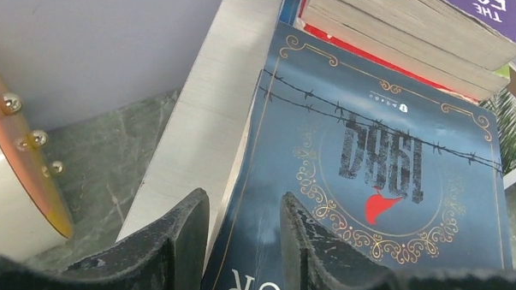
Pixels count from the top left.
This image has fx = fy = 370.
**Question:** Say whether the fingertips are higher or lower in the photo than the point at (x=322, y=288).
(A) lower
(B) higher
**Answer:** B

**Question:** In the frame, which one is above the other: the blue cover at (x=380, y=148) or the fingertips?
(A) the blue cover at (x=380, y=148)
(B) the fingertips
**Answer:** A

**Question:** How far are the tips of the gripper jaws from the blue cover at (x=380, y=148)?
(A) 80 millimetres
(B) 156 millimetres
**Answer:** A

